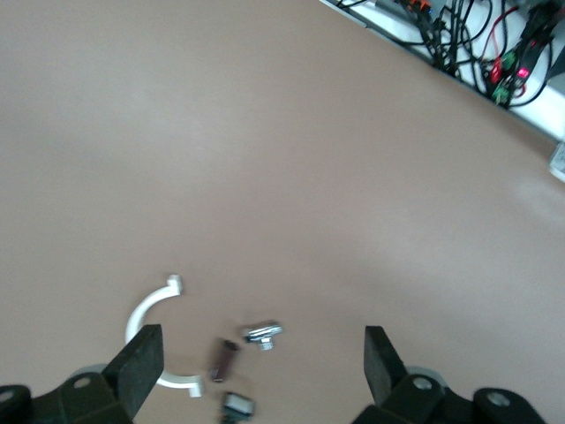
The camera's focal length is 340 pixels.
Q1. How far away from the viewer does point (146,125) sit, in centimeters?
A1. 52.4

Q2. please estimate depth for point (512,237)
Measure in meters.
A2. 0.575

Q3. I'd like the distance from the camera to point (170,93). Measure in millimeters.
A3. 522

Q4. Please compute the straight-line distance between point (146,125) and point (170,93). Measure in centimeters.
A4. 6.3

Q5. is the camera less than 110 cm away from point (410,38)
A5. yes

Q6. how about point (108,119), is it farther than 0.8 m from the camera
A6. no

